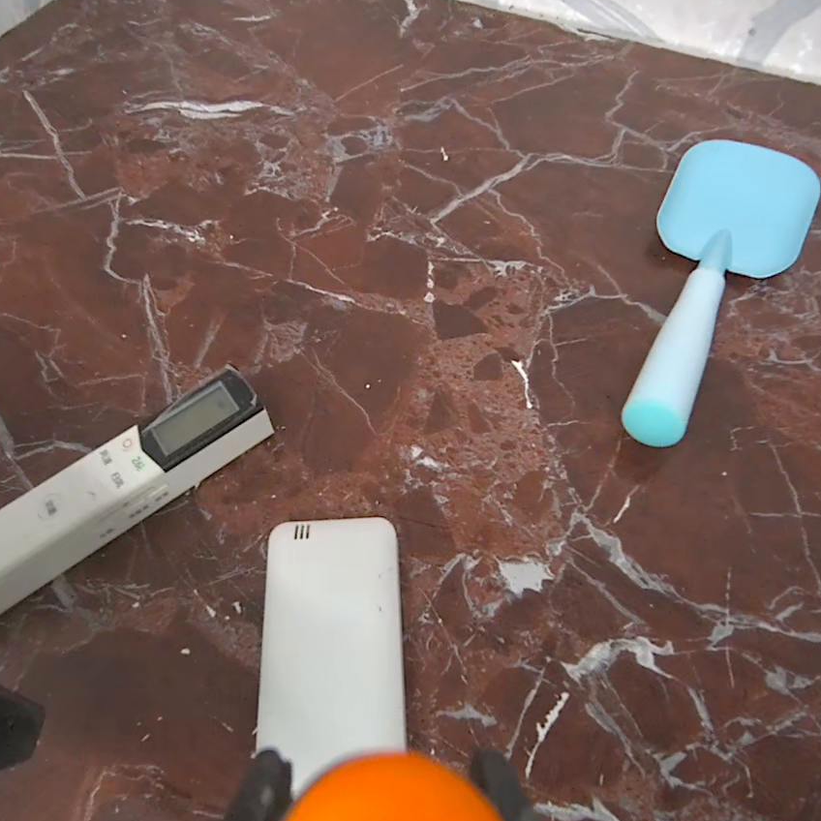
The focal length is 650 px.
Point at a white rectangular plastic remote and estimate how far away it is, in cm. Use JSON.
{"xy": [332, 689], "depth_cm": 24.0}
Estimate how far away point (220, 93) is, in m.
0.47
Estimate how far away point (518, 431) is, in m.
0.31
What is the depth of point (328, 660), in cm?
24.5
